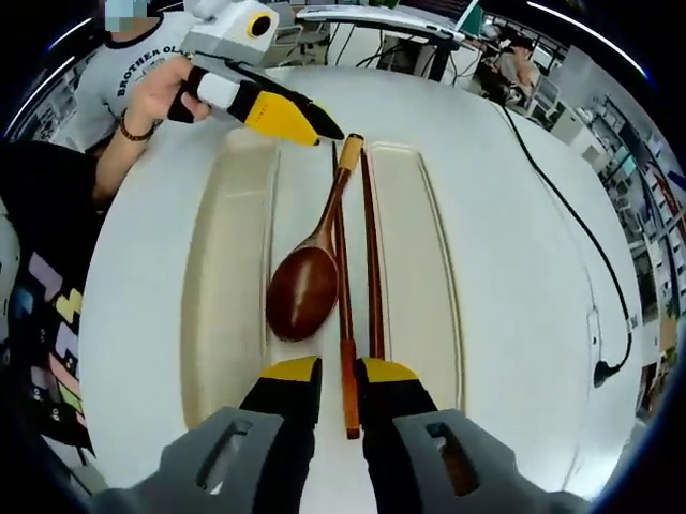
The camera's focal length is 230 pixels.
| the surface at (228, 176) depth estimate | 17.2cm |
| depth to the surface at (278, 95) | 11.6cm |
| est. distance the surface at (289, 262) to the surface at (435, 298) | 9.6cm |
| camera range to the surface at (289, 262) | 12.7cm |
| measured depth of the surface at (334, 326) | 13.0cm |
